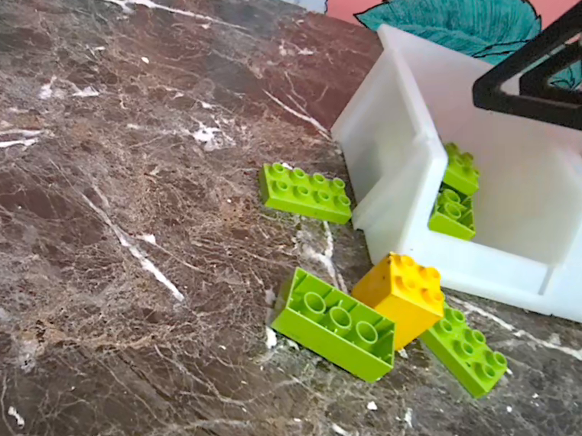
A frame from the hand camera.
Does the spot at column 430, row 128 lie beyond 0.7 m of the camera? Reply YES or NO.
NO.

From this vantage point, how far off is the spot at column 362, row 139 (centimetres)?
I'd estimate 42.5 cm.

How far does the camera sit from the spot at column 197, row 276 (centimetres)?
It's roughly 29.5 cm from the lens.

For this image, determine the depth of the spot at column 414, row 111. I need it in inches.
Its depth is about 14.4 in.

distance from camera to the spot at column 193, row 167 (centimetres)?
It's about 35.4 cm away.

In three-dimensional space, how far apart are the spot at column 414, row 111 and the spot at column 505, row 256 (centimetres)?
10.2 cm

